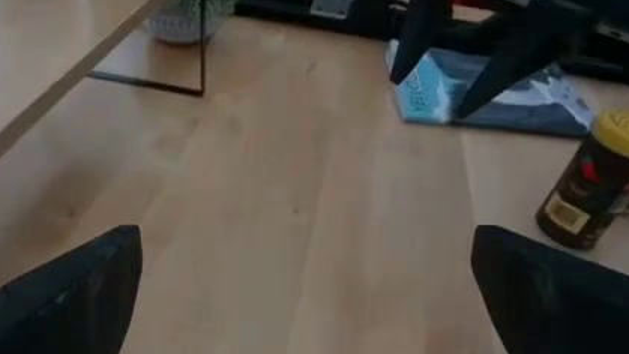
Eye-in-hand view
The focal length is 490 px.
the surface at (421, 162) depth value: 47 cm
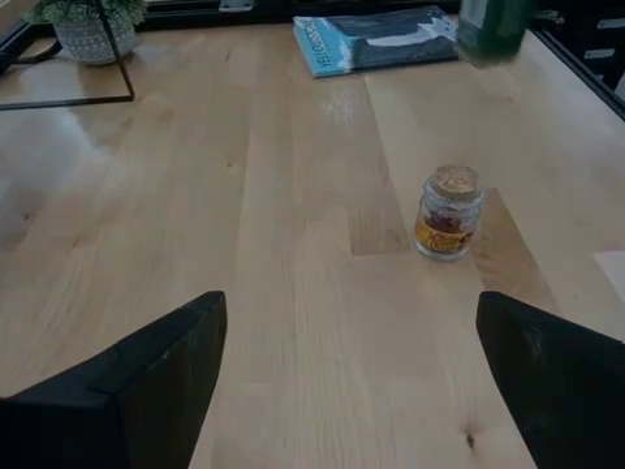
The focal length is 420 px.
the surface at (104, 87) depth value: 50 cm
